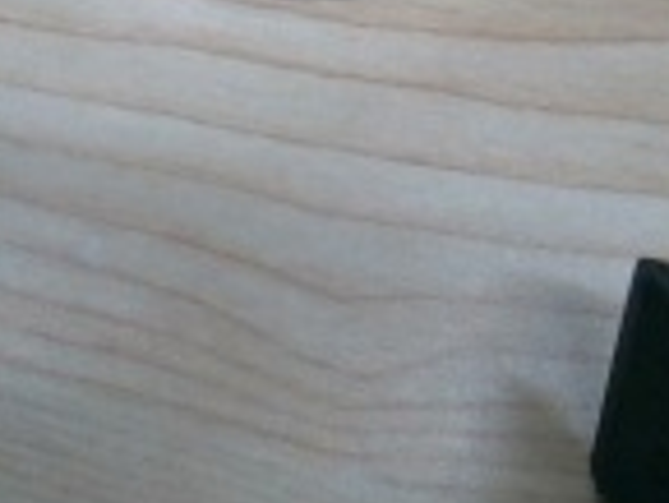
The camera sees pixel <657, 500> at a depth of 9 centimeters.
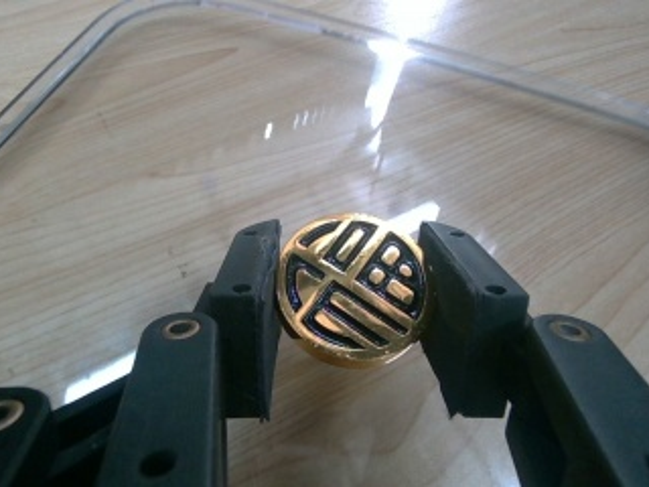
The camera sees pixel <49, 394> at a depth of 11 centimeters.
